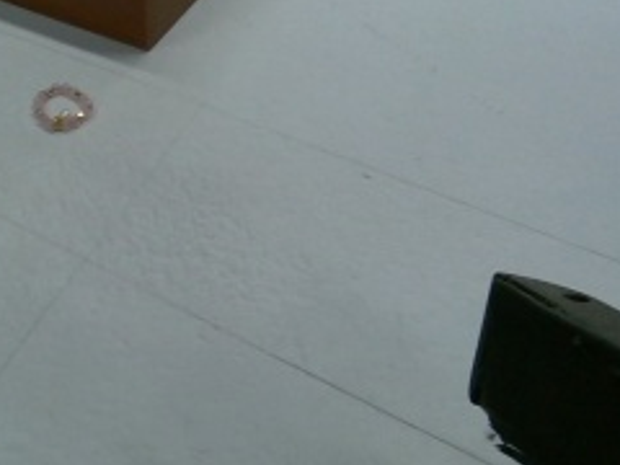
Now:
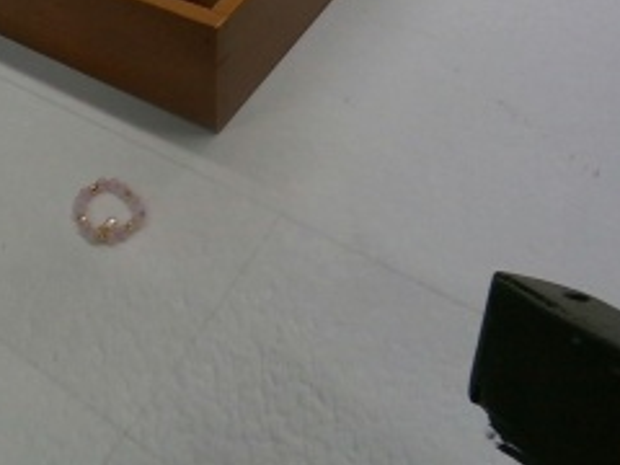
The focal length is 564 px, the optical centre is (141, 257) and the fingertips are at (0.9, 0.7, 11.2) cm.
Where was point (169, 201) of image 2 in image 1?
[112, 99]
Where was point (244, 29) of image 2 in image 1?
out of view
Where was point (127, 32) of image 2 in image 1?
out of view
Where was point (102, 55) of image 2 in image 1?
out of view
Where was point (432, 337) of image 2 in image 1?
[320, 179]
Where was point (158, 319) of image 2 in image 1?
[107, 179]
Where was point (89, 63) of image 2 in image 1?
[39, 1]
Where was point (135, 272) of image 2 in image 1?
[86, 149]
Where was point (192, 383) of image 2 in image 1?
[136, 221]
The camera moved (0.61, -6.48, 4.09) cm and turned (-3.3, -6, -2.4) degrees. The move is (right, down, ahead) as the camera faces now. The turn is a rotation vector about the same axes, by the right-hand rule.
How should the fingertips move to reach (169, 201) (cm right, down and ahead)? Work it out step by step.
Same point in image 1: (112, 99)
Lens distortion: small
Corrected for the turn = (112, 99) rotated by (3.3, 6, 2.4) degrees = (179, 63)
Disparity in y = 63 - 201 = -138 px
Pixels from centre = 63 - 257 = -194 px
Depth = (focal length · move down - pixels from centre · move ahead) / disparity = (564 · (-6.48) - (-194) · 4.09) / (-138) = (-3654.72 - (-793.46)) / (-138) = -2861.26 / (-138) = 20.7 cm
Right of the camera = (x - centre x) · depth / focal length = (169 - 141) · 20.7 / 564 = 1.0 cm
Down from the camera = (y - centre y) · depth / focal length = (201 - 257) · 20.7 / 564 = -2.1 cm
From the fingertips = (right, down, depth) - fingertips = (1.0, -2.1, 20.7) - (0.9, 0.7, 11.2) = (0.1, -2.8, 9.5) cm
Would the fingertips close on that exact spot? no
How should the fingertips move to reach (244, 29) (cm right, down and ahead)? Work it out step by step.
Same point in image 1: out of view, so can't triangulate
Depth by eye ≈ 19.0 cm
Right of the camera = (x - centre x) · depth / focal length = (244 - 141) · 19.0 / 564 = 3.5 cm
Down from the camera = (y - centre y) · depth / focal length = (29 - 257) · 19.0 / 564 = -7.7 cm
From the fingertips = (right, down, depth) - fingertips = (3.5, -7.7, 19.0) - (0.9, 0.7, 11.2) = (2.6, -8.4, 7.8) cm
Would the fingertips close on that exact spot? no
